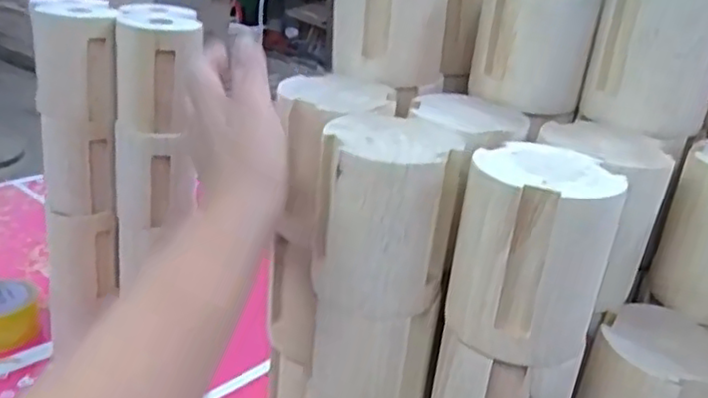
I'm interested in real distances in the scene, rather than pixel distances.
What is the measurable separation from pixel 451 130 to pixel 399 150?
55 millimetres

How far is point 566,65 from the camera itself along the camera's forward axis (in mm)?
448

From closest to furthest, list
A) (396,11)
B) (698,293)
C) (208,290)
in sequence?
1. (208,290)
2. (698,293)
3. (396,11)

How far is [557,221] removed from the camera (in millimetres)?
326

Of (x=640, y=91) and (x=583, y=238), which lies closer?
(x=583, y=238)

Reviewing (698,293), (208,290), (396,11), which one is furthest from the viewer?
(396,11)

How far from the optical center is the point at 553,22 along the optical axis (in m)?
0.44

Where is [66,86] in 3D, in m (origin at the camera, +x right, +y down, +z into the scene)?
(-0.279, -0.109, 0.641)

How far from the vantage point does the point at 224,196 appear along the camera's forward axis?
33.2 cm

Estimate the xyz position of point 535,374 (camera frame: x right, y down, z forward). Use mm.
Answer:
(97, 94, 359)

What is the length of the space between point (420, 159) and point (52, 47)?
17.52 inches

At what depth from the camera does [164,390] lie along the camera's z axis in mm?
289

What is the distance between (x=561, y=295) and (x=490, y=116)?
0.14 meters

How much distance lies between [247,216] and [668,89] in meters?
0.28

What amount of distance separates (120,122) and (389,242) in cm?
39.3

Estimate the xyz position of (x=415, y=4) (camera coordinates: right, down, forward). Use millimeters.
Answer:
(41, -132, 455)

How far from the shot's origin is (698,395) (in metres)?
0.36

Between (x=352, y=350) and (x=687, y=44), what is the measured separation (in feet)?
0.91

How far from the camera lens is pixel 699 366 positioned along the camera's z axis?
1.216 feet

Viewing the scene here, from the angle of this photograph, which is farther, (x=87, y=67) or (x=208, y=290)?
(x=87, y=67)

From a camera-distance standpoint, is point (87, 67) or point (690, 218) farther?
point (87, 67)

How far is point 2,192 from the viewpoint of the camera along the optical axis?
1.17m

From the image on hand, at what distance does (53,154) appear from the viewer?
65.5 cm
